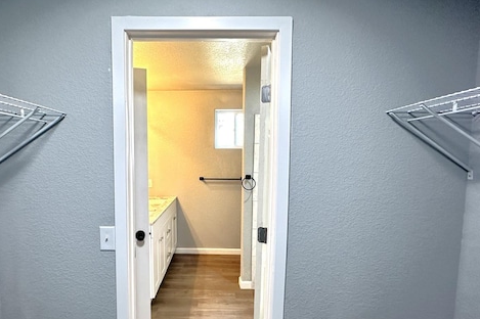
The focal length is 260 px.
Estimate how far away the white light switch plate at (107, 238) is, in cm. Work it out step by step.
Edge pixels: (107, 226), (107, 251)
Actual size ≈ 12.4 cm
Size in the image = 251 - 226 = 25 px
Distance from the camera = focal length · actual size / size in the image = 260 · 12.4 / 25 = 129.0 cm
